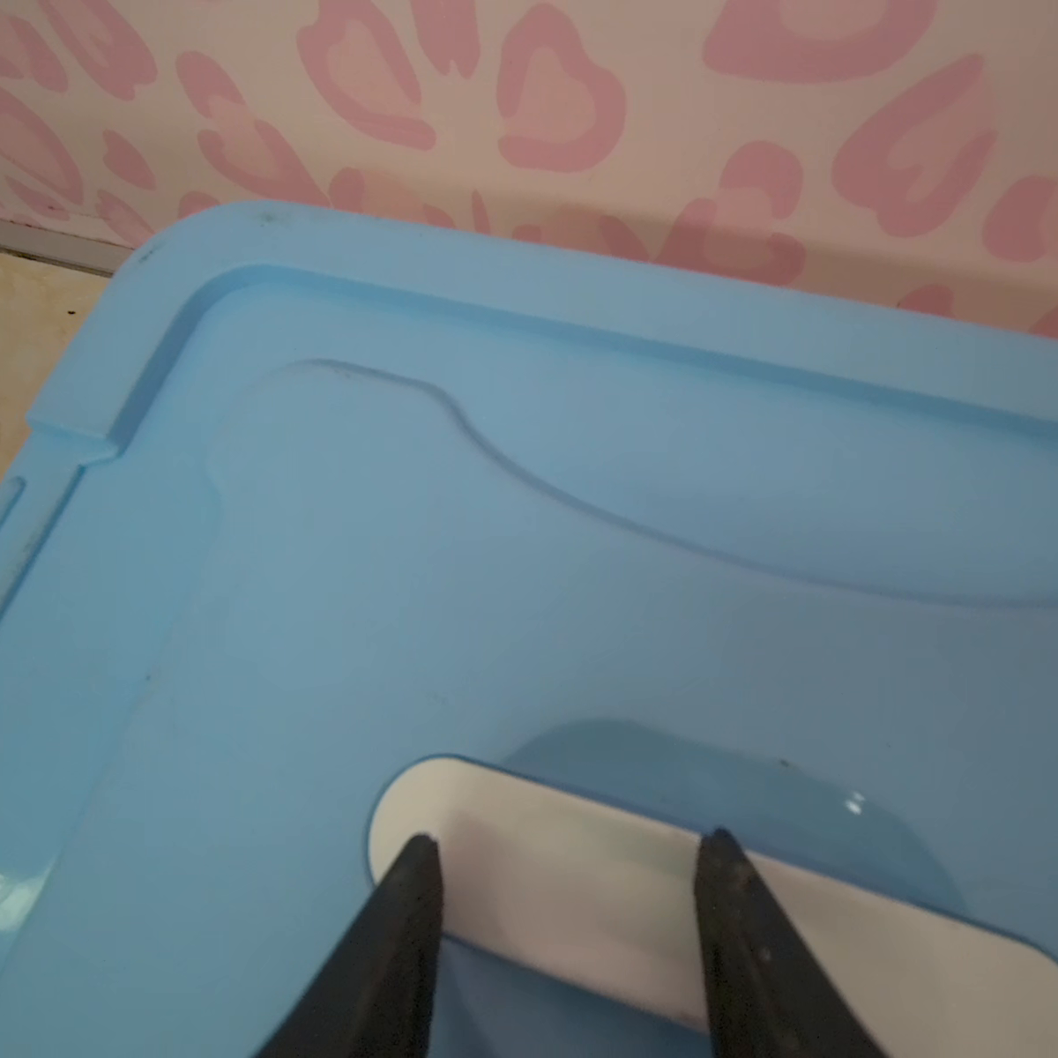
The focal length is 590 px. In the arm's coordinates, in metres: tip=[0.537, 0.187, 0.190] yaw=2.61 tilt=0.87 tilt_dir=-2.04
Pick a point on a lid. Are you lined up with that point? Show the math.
Lid: at (723, 553)
Where the gripper would land if it went straight down: (557, 866)
Gap right in the image ~ 0.034 m
Gap up in the image ~ 0.051 m
Image right, in the arm's axes = (cos(yaw), sin(yaw)) = (cos(2.61), sin(2.61)) = (-0.862, 0.507)
Image up, in the arm's axes = (-sin(yaw), cos(yaw)) = (-0.507, -0.862)
Move = gap right * image right + gap up * image up = 0.034 * (-0.862, 0.507) + 0.051 * (-0.507, -0.862) = (-0.055, -0.027) m
Target = tip + move = (0.537, 0.187) + (-0.055, -0.027) = (0.482, 0.160) m
Length of the move = sqrt((-0.055)**2 + (-0.027)**2) = 0.061 m
Lined up (within 0.02 m)? 0.061 >= 0.02, so no
